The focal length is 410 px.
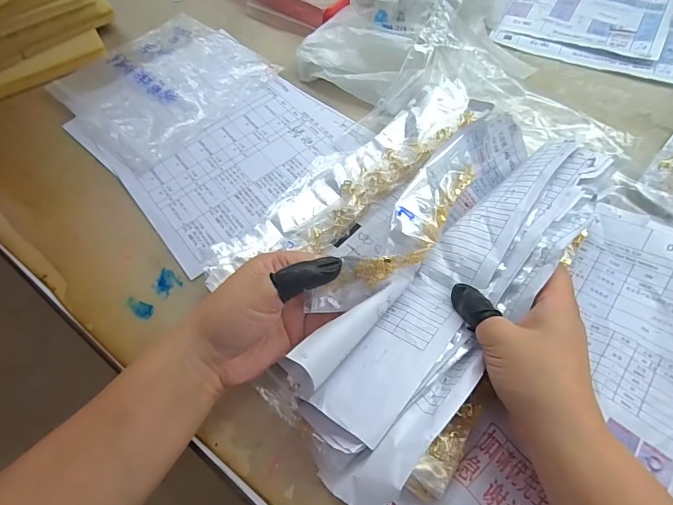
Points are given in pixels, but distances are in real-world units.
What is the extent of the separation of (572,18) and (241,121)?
0.419 metres

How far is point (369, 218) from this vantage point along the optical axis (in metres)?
0.371

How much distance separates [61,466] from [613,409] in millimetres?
340

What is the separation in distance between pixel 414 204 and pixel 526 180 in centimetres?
8.9

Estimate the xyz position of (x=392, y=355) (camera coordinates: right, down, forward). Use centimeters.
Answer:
(3.6, 6.6, 26.2)

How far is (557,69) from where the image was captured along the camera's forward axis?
461 mm

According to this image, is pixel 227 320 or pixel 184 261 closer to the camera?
pixel 227 320

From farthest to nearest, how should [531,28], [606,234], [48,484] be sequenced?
[531,28] → [606,234] → [48,484]

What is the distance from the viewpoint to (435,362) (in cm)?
25.2

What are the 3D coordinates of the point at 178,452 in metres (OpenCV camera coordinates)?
(-0.100, 0.127, 0.259)

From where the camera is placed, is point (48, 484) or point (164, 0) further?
point (164, 0)

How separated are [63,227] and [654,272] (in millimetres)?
514

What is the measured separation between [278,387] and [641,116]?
44.5 cm

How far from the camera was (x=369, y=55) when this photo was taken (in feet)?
1.417

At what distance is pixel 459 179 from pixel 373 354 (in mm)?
166

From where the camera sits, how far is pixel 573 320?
248mm

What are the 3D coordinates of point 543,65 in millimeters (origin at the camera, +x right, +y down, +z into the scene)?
(237, -213, 465)

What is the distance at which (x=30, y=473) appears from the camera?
0.227 metres

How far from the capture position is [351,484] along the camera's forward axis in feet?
0.728

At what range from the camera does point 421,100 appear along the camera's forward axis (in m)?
0.411

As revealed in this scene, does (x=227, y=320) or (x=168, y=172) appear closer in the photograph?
(x=227, y=320)

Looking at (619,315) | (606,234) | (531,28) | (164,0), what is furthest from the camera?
(164,0)

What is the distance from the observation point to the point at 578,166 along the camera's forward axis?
310 millimetres
